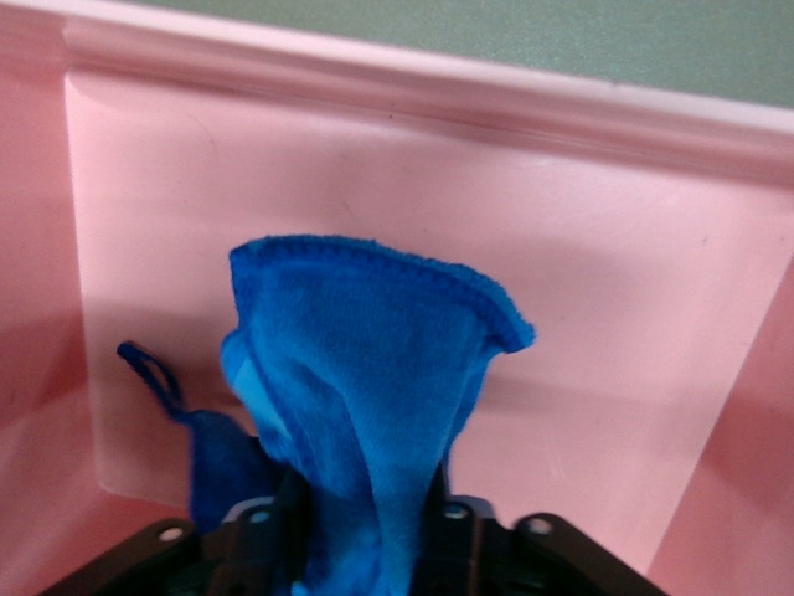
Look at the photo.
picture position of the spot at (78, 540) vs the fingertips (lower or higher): lower
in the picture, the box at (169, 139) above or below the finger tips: above
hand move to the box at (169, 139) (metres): 0.08 left, 0.12 up, 0.04 forward
